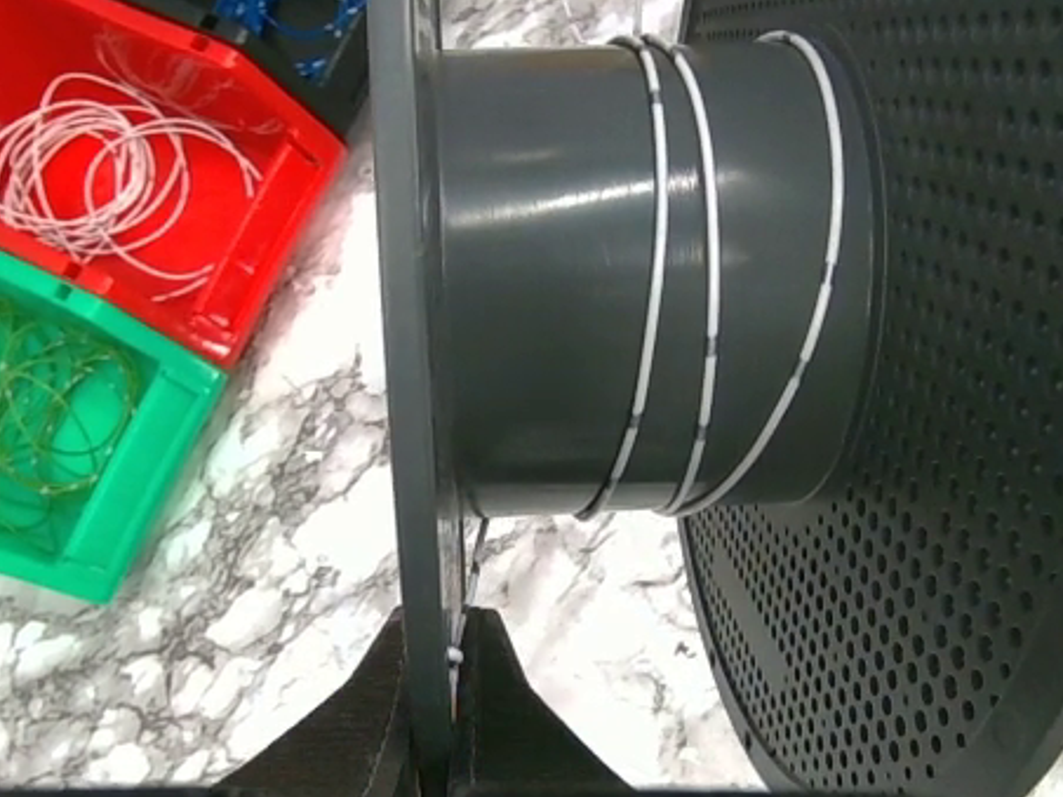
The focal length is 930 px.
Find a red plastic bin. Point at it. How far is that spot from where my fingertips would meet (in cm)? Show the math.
Where the fingertips would meet: pixel (450, 629), depth ≈ 14.9 cm
Red plastic bin: pixel (10, 29), depth ≈ 43.0 cm
Ahead = object depth - fingertip depth = 43.0 - 14.9 = 28.1 cm
Right of the fingertips ≈ -22.0 cm
Down from the fingertips ≈ -24.7 cm
Distance = √(ahead² + right² + down²) = √(28.1² + (-22.0)² + (-24.7)²) = 43.4 cm
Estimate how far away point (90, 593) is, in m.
0.409
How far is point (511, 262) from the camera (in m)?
0.137
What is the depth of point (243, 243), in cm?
41.6
